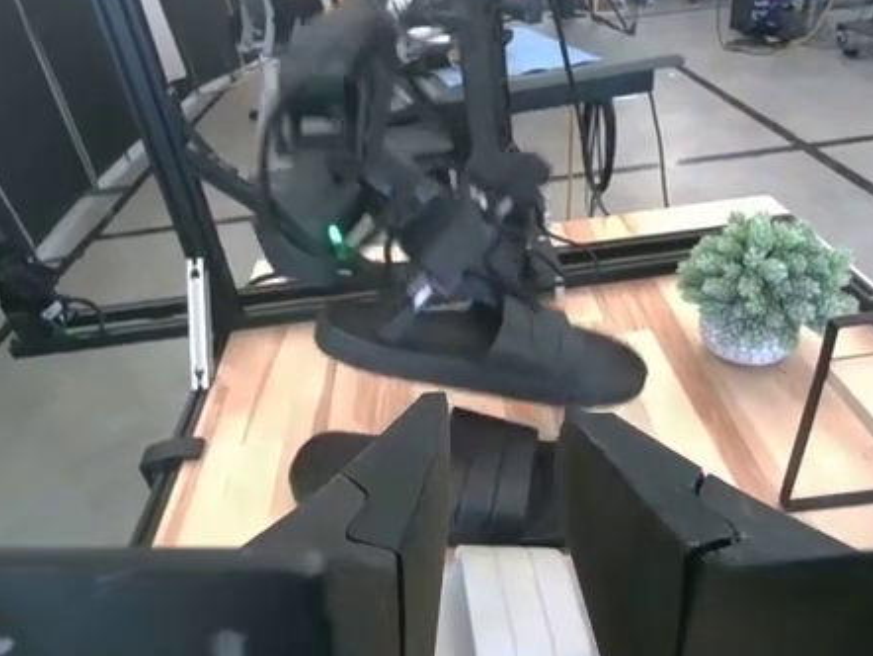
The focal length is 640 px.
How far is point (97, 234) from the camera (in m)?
3.28
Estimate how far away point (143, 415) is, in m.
2.06
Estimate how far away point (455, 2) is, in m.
0.59
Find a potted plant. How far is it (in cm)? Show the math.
Location: (765, 275)
Opposite edges: (727, 226), (799, 332)
Span in pixels = √((799 − 727)² + (332 − 226)²) = 128 px
True span ≈ 11.8 cm
Depth = focal length × true span ÷ span in pixels = 640 × 11.8 ÷ 128 = 59.0 cm
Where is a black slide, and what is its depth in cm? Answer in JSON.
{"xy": [506, 510], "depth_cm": 47.7}
